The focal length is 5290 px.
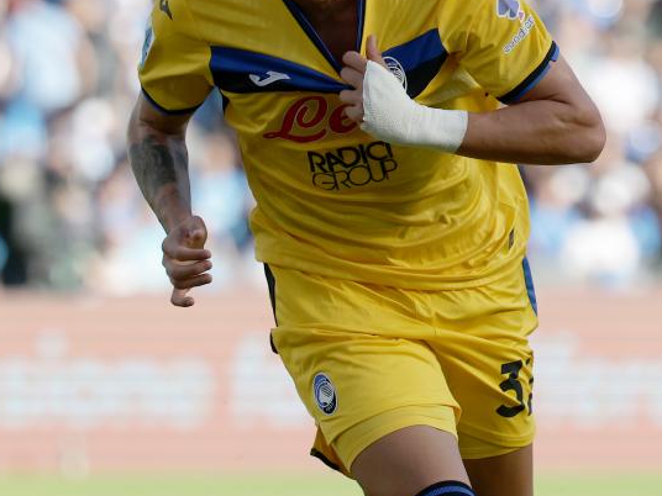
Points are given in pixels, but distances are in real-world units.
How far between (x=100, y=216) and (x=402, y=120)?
28.2m

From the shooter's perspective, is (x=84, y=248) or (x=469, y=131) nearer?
(x=469, y=131)

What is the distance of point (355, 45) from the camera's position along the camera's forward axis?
10.9 metres

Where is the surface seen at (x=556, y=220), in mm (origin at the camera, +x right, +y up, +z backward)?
(1721, 212, -40391)

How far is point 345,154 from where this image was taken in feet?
36.6

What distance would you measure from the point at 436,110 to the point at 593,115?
50 centimetres

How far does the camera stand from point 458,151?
10.3 m

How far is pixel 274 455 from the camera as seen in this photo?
36.1 metres

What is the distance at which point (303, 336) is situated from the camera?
439 inches

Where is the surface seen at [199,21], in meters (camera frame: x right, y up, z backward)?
(-0.28, 0.48, -11.15)

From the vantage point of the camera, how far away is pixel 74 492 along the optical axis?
31634 mm

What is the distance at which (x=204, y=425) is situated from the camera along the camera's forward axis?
1414 inches

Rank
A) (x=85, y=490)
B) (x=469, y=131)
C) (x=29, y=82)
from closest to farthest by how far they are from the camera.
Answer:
(x=469, y=131)
(x=85, y=490)
(x=29, y=82)

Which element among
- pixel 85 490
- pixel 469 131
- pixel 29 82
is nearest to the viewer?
pixel 469 131

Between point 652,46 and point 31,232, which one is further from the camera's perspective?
point 652,46

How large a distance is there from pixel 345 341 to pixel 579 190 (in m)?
30.4

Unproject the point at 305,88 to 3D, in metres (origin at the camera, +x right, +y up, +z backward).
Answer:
(-0.05, 0.33, -10.96)

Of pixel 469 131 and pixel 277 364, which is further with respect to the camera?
pixel 277 364

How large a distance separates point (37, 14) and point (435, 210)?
2986cm

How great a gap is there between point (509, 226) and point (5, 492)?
1992 cm

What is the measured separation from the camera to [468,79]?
11.2 m

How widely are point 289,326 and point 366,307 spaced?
181mm

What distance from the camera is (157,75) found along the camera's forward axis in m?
11.4
